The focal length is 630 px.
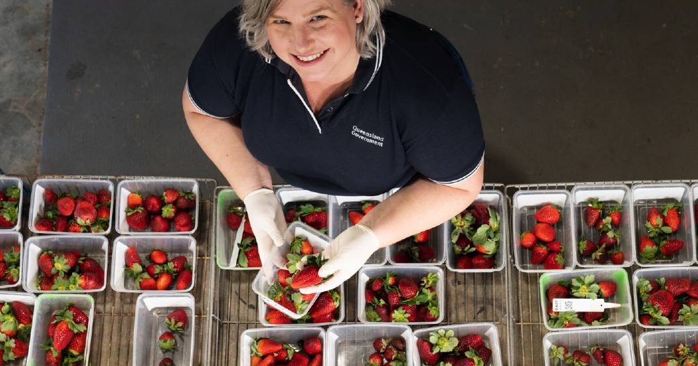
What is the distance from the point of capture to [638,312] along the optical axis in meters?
2.54

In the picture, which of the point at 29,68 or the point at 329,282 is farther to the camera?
the point at 29,68

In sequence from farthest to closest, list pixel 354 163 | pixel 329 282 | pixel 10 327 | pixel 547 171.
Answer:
1. pixel 547 171
2. pixel 10 327
3. pixel 329 282
4. pixel 354 163

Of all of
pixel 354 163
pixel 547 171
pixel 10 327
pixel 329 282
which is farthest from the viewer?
pixel 547 171

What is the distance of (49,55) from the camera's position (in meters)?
3.96

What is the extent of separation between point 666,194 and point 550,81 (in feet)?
4.07

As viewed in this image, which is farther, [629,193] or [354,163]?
[629,193]

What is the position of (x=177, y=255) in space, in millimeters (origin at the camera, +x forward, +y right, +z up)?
(2763, -747, -318)

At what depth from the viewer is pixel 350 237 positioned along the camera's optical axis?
2082mm

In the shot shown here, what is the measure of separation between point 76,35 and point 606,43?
3224 millimetres

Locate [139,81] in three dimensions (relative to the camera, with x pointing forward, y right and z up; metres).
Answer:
(3.87, -1.27, 0.62)

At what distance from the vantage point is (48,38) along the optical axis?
405 centimetres

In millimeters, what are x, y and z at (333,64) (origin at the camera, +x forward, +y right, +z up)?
(1502, -36, 280)

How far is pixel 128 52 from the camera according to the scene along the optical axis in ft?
12.8

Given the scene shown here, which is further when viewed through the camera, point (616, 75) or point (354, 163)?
point (616, 75)

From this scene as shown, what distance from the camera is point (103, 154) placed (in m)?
3.79

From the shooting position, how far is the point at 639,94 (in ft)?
12.0

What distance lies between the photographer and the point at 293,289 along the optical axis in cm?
234

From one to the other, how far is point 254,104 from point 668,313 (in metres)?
1.86

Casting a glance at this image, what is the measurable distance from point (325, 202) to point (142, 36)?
1947 mm

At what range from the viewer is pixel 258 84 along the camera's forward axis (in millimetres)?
1697

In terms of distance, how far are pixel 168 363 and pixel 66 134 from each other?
188cm

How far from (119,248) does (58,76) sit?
5.75 ft
